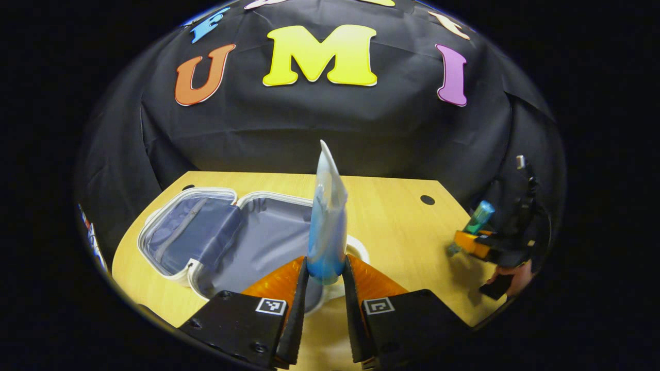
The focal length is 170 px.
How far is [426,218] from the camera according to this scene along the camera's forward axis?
0.39 m

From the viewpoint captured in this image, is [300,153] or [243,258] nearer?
[243,258]

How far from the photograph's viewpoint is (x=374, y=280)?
0.09 metres

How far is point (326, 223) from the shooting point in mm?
109

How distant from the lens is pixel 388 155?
529 mm

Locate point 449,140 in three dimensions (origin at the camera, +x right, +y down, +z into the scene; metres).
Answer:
(0.463, -0.206, 0.481)

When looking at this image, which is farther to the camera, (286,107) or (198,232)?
(286,107)

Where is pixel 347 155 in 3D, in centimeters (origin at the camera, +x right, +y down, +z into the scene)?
(6.3, -12.2, 53.2)

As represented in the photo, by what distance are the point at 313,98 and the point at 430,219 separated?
0.51m

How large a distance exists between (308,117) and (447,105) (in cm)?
49.0

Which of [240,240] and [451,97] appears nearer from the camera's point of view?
[240,240]

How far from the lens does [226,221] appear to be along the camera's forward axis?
263 mm

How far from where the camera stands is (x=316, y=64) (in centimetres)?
35.0

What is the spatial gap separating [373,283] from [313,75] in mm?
530

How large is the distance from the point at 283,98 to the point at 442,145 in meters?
0.58

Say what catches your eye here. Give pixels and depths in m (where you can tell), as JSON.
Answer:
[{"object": "light wooden table", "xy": [392, 217], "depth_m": 0.397}, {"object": "teal bottle", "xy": [479, 217]}, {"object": "white suitcase", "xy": [206, 234], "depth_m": 0.225}]

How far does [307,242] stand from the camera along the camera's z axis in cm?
31.4

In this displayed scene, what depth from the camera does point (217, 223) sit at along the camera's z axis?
25.3cm
